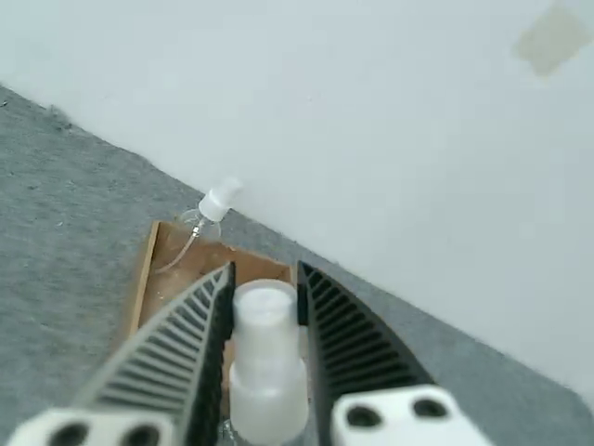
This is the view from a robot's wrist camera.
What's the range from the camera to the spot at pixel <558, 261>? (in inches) 24.9
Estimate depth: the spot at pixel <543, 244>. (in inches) 24.3
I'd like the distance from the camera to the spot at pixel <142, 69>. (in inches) 19.7
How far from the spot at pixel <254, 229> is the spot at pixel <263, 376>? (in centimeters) 47.3
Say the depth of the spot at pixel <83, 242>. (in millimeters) 406
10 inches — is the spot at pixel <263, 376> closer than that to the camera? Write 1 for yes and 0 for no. 1
